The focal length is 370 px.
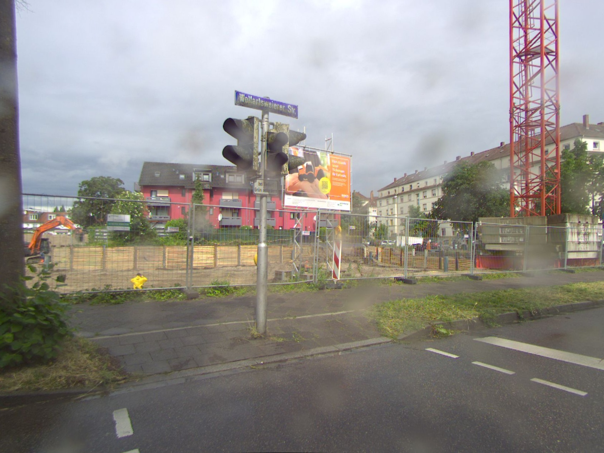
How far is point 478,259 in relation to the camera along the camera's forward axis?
1011 inches

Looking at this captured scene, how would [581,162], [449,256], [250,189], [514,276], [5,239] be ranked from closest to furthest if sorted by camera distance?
[5,239] < [250,189] < [514,276] < [581,162] < [449,256]

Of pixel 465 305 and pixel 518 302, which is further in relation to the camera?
pixel 518 302

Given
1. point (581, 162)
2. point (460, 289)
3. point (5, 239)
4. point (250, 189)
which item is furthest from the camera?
point (581, 162)

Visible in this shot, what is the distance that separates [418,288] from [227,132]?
6.70 meters

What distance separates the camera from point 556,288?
10.2m

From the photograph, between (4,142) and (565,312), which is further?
(565,312)

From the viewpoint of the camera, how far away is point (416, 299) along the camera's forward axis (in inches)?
309

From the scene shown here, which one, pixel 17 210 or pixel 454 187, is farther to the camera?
pixel 454 187

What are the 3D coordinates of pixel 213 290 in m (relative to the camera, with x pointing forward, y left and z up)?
(8.43, 2.05, -1.41)

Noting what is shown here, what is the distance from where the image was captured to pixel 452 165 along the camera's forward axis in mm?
43806

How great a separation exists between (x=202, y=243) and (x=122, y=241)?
8.80 m

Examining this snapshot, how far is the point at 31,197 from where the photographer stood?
650cm

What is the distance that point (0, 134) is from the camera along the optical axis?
379 centimetres

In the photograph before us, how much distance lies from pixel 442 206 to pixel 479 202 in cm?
510

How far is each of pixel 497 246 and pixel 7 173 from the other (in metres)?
26.8

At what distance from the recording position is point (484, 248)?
25.4m

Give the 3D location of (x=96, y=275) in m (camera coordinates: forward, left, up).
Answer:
(29.02, 16.54, -3.76)

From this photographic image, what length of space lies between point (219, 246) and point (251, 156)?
132 ft

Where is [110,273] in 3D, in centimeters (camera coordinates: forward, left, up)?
(3034, 1610, -381)

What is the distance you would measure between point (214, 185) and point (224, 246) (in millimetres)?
18334

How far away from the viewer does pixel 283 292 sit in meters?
8.61

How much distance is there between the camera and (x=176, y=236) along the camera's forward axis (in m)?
46.8
